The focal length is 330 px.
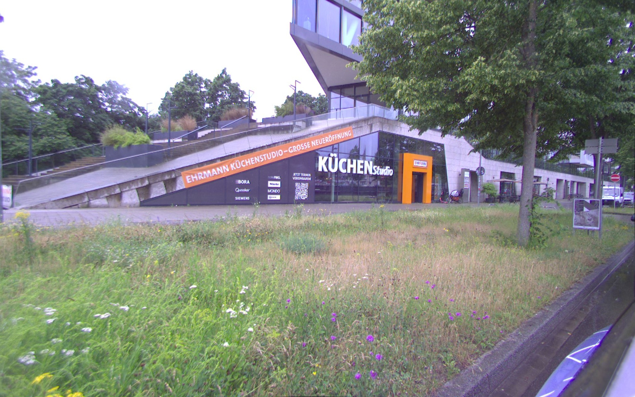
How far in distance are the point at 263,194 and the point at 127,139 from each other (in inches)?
324

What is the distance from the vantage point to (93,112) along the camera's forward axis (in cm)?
3725

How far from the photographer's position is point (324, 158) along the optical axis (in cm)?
2138

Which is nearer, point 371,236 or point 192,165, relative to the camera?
point 371,236

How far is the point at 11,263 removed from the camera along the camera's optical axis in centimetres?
441

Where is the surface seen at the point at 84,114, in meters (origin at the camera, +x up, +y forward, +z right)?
(8.06, 34.40, -23.96)

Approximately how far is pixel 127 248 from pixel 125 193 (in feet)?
36.0

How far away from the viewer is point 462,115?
1033cm

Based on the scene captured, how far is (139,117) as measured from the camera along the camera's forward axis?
1699 inches

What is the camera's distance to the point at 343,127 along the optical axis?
2244 centimetres

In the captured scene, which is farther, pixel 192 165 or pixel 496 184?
pixel 496 184

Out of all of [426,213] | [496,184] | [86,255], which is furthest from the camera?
[496,184]

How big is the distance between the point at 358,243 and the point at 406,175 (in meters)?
21.2

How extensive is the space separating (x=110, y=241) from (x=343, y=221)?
261 inches

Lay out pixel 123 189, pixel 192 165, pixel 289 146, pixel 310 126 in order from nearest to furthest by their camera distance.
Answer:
pixel 123 189 → pixel 192 165 → pixel 289 146 → pixel 310 126

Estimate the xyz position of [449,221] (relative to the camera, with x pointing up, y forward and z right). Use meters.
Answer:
(-0.85, 11.02, 4.57)

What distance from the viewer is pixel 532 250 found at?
22.0 ft

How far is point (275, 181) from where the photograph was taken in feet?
63.4

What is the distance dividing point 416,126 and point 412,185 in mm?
17810

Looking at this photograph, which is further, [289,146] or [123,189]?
[289,146]

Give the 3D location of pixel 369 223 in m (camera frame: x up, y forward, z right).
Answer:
(-0.85, 10.15, 1.73)

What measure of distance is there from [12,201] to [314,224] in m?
14.5

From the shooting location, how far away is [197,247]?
5.84 meters
